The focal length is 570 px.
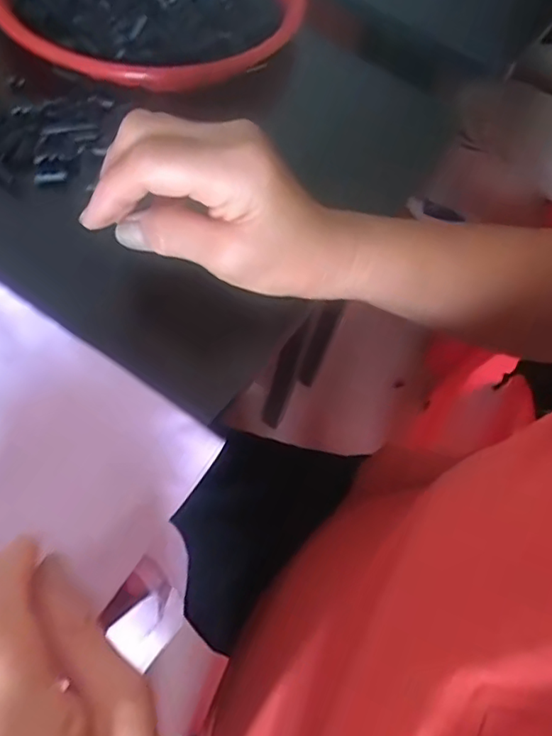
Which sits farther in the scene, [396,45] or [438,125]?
[438,125]

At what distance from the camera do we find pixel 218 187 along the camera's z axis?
24.4 centimetres

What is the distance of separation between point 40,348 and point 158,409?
0.233 feet

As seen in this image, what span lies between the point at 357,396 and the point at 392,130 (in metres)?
0.52

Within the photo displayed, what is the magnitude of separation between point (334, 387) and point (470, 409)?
0.27 m

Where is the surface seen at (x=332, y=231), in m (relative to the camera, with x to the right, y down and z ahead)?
(0.028, -0.068, 0.281)

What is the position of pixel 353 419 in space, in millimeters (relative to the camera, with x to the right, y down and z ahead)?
(163, 106, 1196)

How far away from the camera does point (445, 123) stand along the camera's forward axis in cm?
80.9

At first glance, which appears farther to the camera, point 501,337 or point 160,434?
point 501,337

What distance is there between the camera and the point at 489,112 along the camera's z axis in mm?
772

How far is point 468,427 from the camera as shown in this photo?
1138 millimetres

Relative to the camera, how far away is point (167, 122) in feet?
0.85

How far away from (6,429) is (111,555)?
82 mm

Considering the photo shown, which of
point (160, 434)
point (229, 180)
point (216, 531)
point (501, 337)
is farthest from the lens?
point (216, 531)

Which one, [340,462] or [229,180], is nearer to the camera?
[229,180]

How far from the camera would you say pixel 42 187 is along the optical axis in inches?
14.12

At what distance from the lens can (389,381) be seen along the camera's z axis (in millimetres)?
1130

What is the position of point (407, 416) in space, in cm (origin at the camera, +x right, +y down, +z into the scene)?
(26.9, 9.8, 116.6)

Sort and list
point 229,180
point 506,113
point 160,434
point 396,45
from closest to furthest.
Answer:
1. point 229,180
2. point 160,434
3. point 396,45
4. point 506,113

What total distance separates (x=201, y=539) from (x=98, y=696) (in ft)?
0.96

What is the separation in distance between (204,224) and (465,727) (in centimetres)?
21.3

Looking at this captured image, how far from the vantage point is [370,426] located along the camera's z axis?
1203mm

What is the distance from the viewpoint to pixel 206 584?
0.50 m
